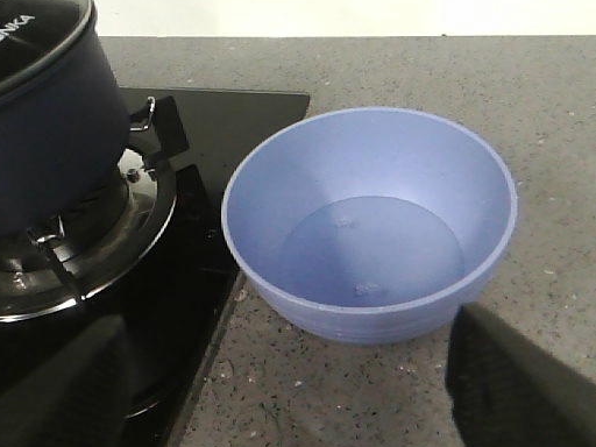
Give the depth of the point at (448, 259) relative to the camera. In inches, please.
12.7
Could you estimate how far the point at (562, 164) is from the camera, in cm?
38.7
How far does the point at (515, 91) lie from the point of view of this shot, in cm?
44.9
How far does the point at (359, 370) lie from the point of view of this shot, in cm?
30.5
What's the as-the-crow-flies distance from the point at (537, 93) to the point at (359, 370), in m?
0.273
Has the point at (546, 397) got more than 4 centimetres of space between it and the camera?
yes
